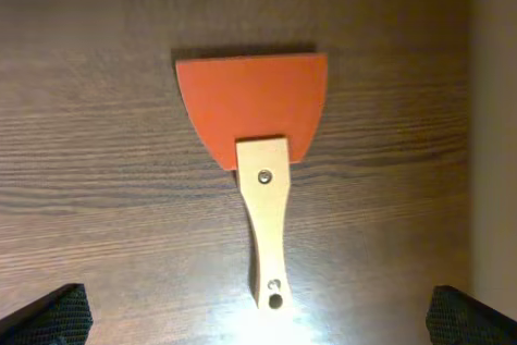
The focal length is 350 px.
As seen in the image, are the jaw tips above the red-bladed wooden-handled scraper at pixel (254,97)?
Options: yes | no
no
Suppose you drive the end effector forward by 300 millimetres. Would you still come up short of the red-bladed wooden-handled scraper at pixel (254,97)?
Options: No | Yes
No
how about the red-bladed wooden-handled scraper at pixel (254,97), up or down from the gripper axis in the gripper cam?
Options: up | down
up
